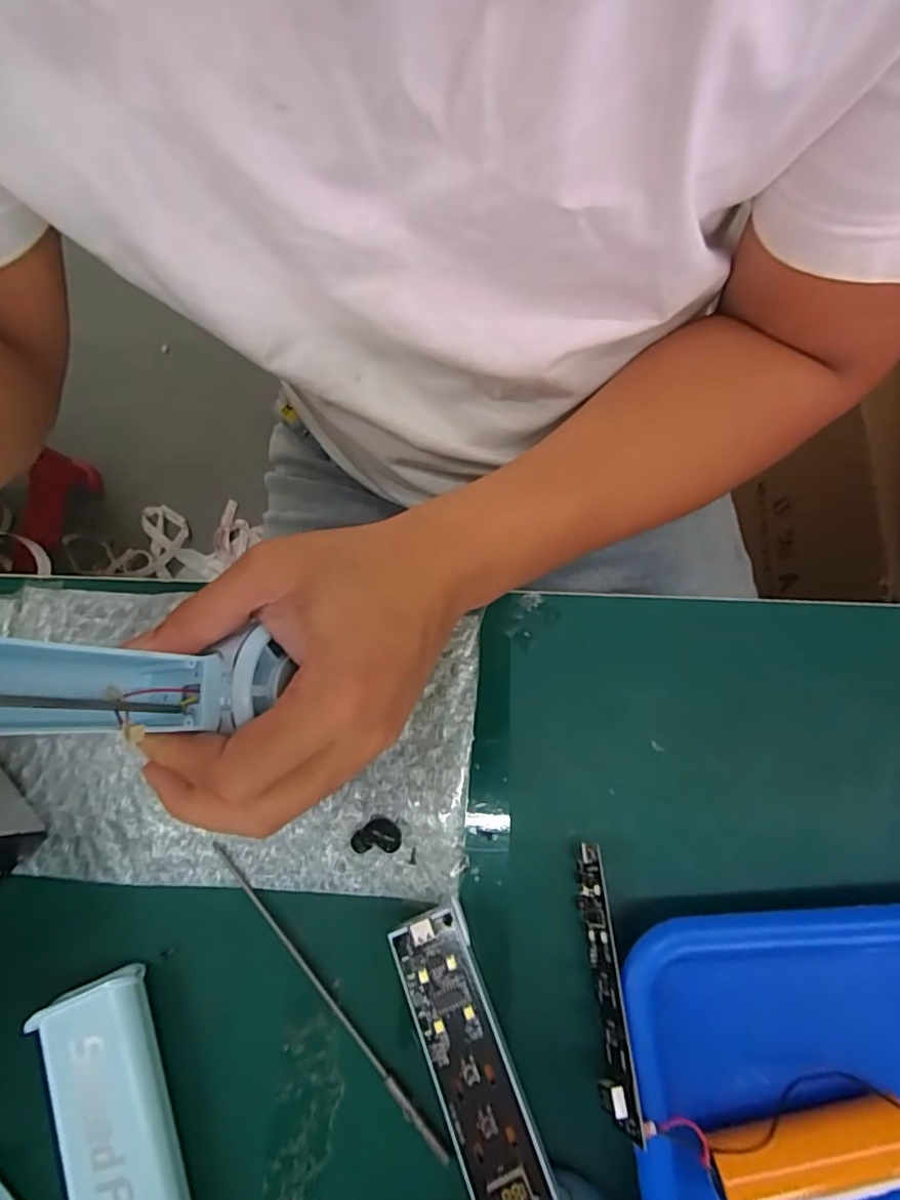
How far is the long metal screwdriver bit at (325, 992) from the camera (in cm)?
24.0
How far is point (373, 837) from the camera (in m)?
0.248
